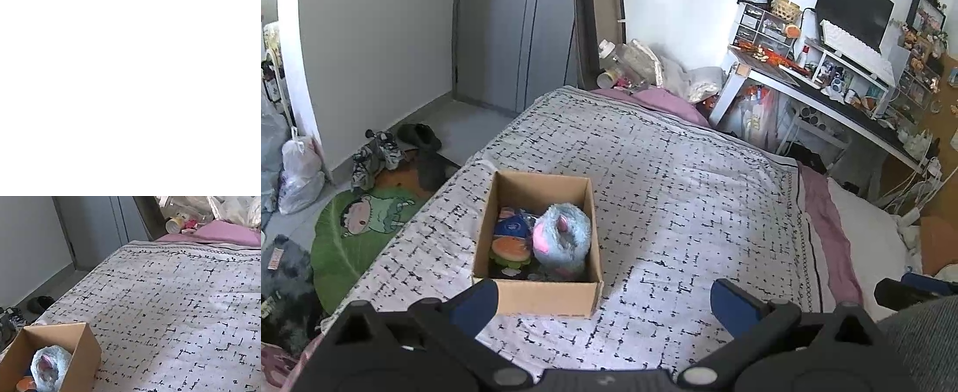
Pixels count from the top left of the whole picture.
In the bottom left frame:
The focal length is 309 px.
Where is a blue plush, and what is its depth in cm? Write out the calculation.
Pixel: (49, 370)
Opposite edges: (30, 365), (63, 379)
Span in pixels = sqrt((63 - 30)**2 + (379 - 365)**2) = 36 px
Real span ~ 5.9 cm
Depth = focal length * real span / span in pixels = 309 * 5.9 / 36 = 50.6 cm
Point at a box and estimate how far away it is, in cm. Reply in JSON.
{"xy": [77, 380], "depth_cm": 49.3}
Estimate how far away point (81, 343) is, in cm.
52.6
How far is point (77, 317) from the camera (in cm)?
75.4
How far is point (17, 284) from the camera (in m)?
1.748
